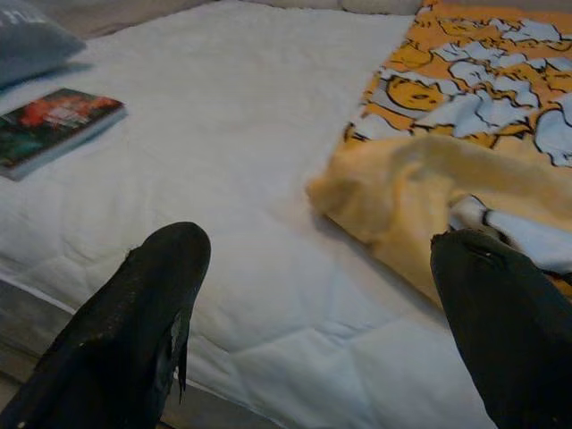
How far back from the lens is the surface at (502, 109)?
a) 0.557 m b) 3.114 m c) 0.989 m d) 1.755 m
a
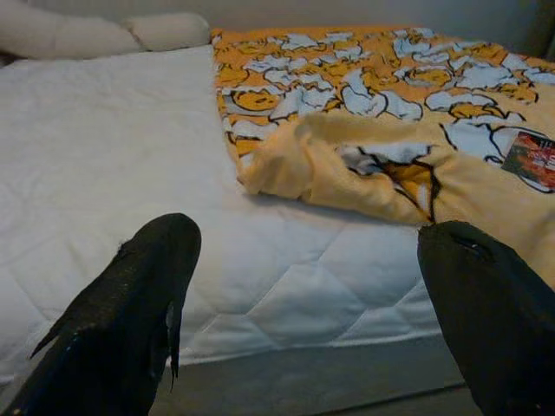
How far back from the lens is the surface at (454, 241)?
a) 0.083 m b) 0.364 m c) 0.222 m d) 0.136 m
a
